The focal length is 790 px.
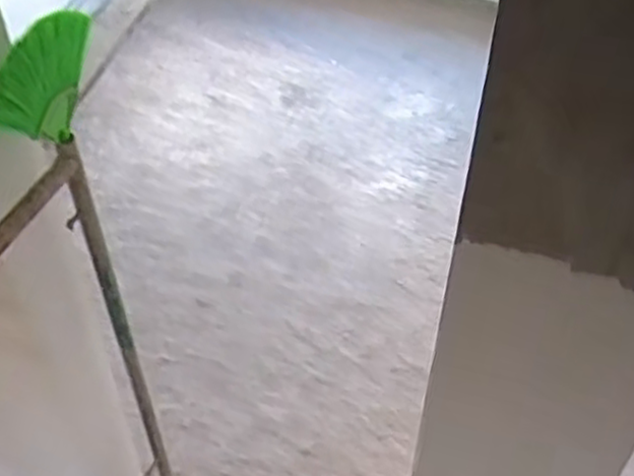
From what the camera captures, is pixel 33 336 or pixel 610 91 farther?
pixel 33 336

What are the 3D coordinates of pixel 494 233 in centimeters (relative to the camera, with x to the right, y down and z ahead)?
(26.4, -0.7, 116.1)

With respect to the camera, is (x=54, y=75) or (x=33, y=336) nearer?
(x=54, y=75)

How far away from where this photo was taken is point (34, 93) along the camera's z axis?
5.024 feet

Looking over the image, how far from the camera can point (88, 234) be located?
1.867 metres

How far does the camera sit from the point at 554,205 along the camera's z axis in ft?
3.613

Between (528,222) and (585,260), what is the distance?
113mm

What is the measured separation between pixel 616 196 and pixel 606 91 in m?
0.182

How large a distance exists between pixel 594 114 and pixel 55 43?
1024mm

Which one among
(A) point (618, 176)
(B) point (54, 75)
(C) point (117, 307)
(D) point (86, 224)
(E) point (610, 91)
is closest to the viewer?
(E) point (610, 91)

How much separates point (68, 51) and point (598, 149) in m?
1.042

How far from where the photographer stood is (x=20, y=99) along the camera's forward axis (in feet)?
4.924

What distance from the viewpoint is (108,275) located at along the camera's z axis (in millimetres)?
1925

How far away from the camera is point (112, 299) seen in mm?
1985

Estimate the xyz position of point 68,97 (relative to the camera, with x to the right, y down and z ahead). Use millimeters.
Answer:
(-502, -285, 1653)

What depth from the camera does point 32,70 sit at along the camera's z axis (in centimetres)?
150.5

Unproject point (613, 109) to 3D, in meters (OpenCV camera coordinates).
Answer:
(0.369, -0.160, 0.964)

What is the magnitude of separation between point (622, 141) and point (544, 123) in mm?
103

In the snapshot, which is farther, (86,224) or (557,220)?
(86,224)

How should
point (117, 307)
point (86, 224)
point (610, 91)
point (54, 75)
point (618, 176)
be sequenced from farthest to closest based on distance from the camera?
point (117, 307), point (86, 224), point (54, 75), point (618, 176), point (610, 91)

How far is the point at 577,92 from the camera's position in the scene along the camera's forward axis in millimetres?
956

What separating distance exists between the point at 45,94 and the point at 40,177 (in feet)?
0.663

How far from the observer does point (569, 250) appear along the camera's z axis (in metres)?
1.151
